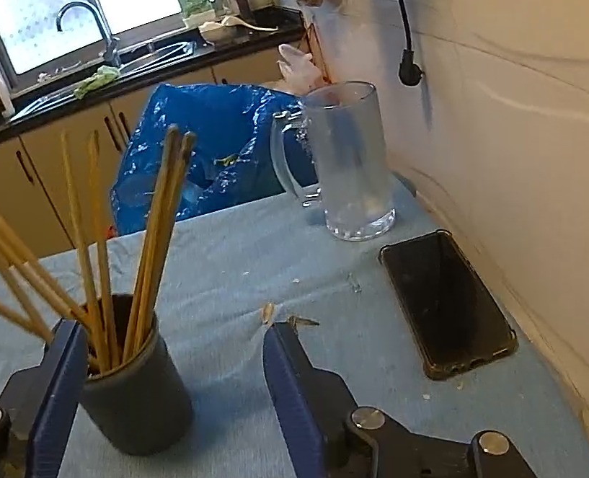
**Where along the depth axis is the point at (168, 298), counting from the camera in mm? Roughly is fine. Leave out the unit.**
445

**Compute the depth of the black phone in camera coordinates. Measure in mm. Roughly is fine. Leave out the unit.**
359

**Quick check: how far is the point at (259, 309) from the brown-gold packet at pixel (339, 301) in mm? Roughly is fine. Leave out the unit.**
no brown-gold packet visible

